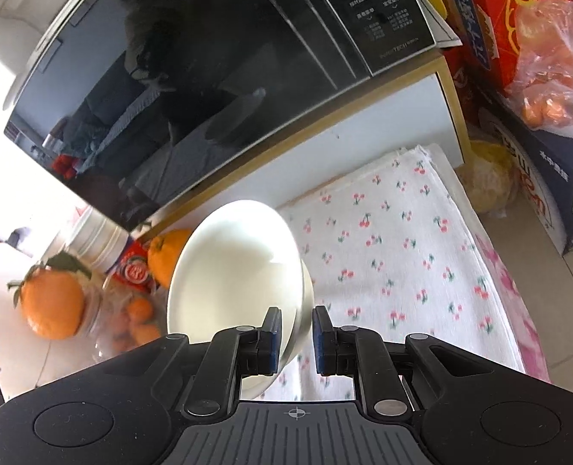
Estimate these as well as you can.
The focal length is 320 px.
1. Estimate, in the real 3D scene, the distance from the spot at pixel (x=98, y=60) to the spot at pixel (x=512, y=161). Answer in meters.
0.664 m
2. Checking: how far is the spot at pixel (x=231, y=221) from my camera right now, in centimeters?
17.9 cm
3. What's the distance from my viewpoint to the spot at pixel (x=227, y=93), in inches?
11.4 in
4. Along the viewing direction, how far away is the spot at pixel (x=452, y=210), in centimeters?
28.2 cm
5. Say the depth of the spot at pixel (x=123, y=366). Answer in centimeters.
6.6 cm
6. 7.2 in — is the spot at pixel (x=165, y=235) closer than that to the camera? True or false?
false
